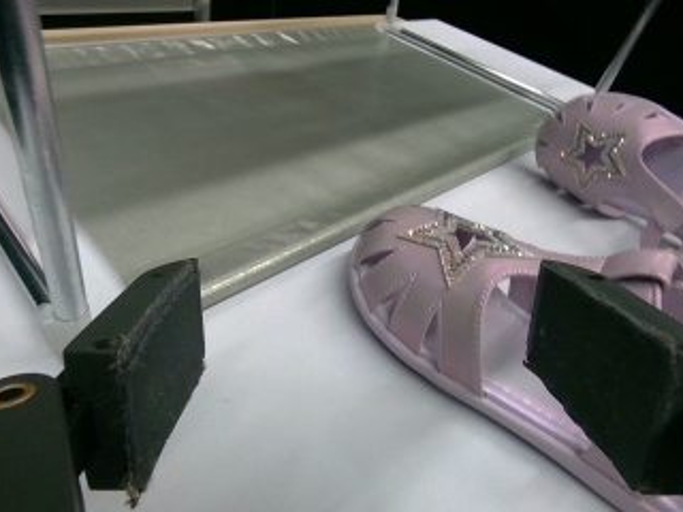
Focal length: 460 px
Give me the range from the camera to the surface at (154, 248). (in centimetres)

Maybe 21.1 centimetres.

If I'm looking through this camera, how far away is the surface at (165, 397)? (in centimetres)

Roughly 7.8 centimetres from the viewpoint.

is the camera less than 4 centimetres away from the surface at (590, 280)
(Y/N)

N

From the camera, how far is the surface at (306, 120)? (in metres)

Close to 0.337 metres.

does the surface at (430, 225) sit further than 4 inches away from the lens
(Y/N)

Y

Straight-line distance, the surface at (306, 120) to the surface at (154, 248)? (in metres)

About 0.169 metres apart.

